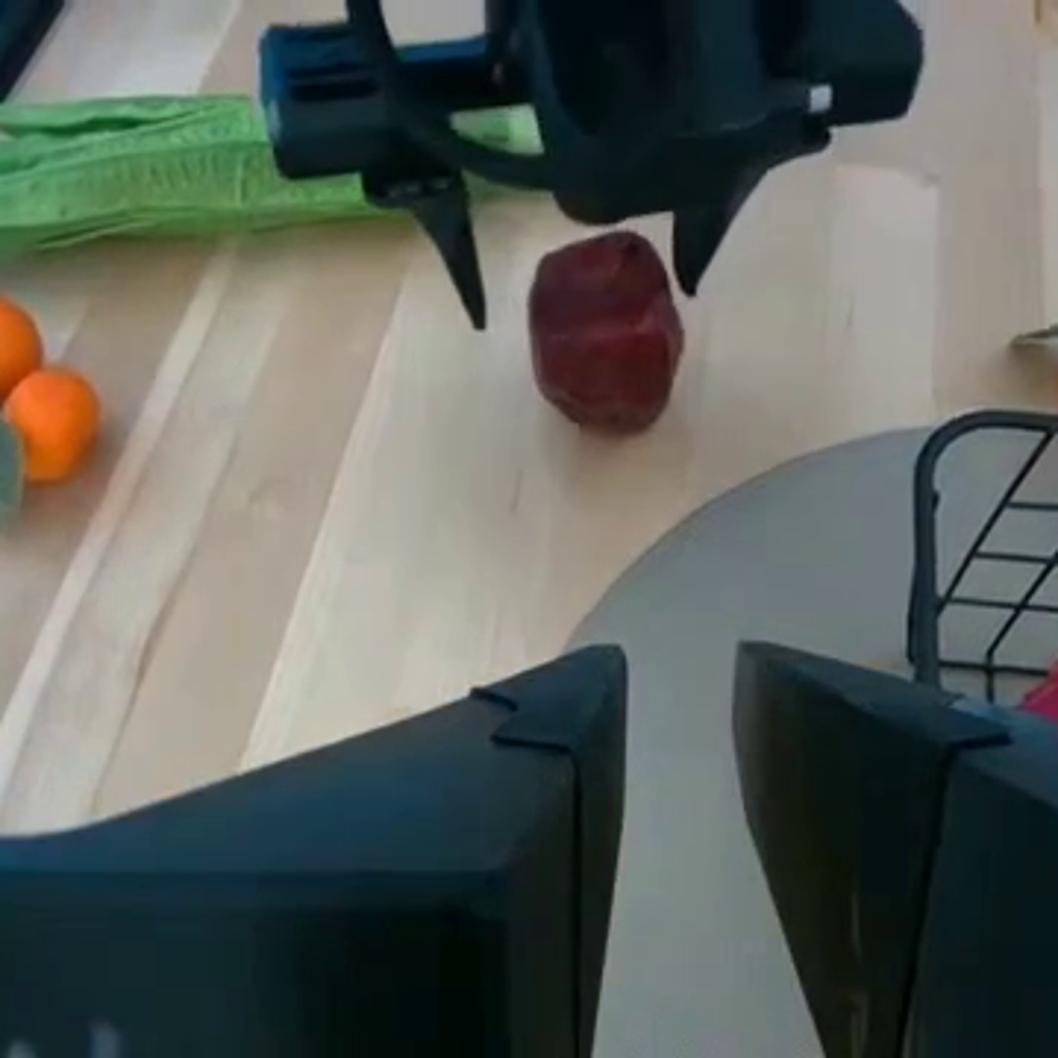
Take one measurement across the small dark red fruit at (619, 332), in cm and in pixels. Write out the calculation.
True size ≈ 5.5 cm
Opposite edges: (530, 332), (680, 332)
Size in pixels = 680 - 530 = 150 px
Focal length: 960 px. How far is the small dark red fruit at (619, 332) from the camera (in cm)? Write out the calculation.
Distance = focal length × true size / size in pixels = 960 × 5.5 / 150 = 35.2 cm
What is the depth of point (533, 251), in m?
0.435
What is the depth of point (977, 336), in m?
0.406
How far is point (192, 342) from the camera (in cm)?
41.8
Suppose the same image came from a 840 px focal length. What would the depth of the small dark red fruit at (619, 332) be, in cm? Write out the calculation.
Distance = focal length × true size / size in pixels = 840 × 5.5 / 150 = 30.8 cm
